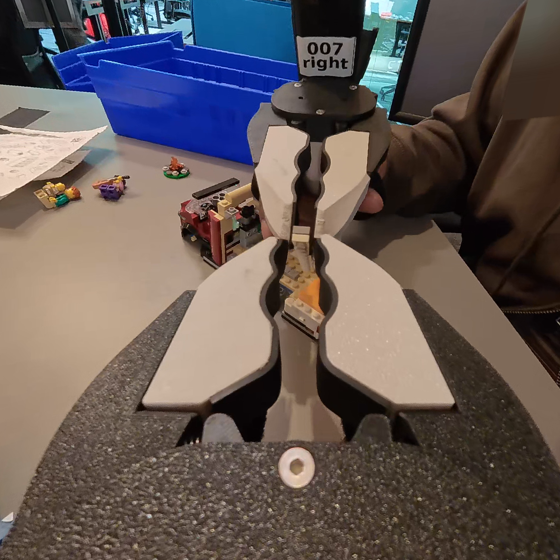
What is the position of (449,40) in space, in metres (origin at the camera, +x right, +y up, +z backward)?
(0.388, 0.543, -0.624)

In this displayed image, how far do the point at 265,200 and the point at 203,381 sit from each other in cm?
11.3

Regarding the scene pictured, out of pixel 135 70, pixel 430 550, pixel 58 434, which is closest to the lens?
pixel 430 550

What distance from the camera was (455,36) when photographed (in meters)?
0.615

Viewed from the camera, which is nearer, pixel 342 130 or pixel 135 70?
pixel 342 130

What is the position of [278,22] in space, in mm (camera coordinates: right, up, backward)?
(0, 683, -759)

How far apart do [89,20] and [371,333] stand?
537.1cm

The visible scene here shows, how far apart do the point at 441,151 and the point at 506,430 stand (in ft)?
1.173

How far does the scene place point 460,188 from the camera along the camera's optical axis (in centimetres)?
35.5

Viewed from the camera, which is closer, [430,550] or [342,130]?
[430,550]

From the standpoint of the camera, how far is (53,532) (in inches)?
1.99

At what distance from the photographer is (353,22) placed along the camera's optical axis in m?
0.173

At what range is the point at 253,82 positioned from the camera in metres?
0.531

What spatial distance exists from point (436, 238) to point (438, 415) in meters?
0.332

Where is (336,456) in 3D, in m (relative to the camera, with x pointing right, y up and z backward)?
(0.010, -0.030, -0.052)

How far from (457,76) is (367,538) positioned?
0.896m

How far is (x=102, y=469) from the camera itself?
0.057 m

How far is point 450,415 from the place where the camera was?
0.199 ft

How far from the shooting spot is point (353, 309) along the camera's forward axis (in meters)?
0.086

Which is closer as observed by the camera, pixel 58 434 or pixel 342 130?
pixel 58 434

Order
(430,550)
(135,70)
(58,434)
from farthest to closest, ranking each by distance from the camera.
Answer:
1. (135,70)
2. (58,434)
3. (430,550)

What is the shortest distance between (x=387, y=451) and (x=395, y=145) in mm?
329

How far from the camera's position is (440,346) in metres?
0.074
